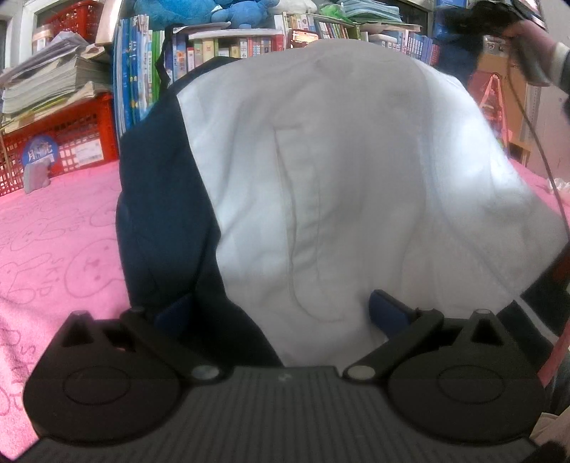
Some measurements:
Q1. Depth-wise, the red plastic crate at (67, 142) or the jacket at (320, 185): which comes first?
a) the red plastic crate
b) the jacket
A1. b) the jacket

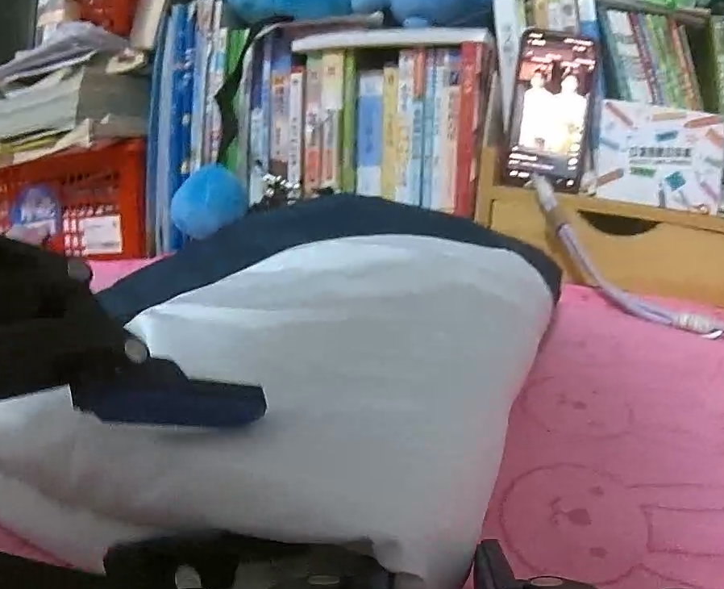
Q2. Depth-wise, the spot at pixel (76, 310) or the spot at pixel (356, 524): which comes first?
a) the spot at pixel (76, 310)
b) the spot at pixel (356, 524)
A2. b) the spot at pixel (356, 524)

